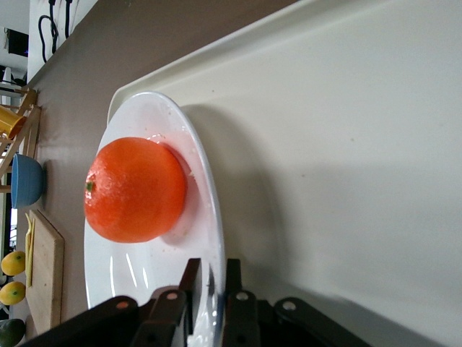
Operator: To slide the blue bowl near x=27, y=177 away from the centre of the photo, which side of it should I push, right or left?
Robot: right
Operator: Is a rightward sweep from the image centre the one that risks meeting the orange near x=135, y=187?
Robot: no
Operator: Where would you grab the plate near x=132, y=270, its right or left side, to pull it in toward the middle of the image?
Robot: right
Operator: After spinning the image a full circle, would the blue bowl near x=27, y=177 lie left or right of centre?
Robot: left
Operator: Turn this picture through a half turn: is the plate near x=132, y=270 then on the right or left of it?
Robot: right
